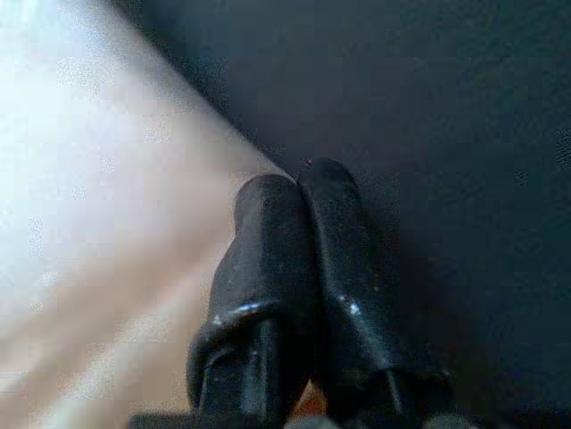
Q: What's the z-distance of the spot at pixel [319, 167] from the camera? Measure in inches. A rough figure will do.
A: 3
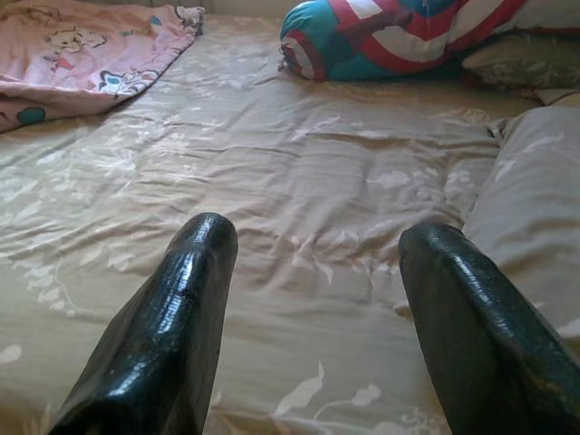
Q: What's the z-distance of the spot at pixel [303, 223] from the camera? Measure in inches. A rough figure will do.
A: 22
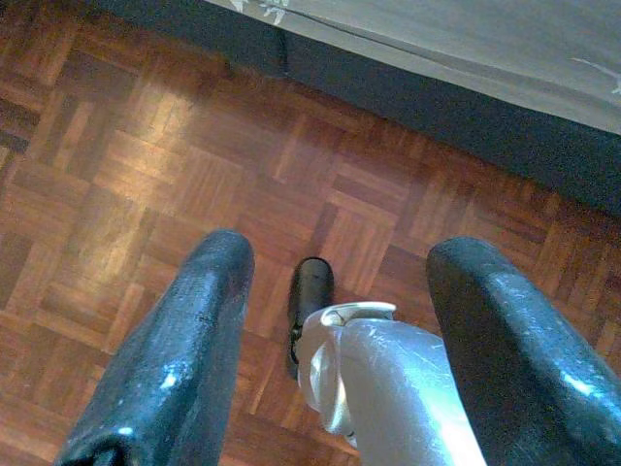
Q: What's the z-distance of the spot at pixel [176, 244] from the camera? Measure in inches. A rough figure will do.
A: 27
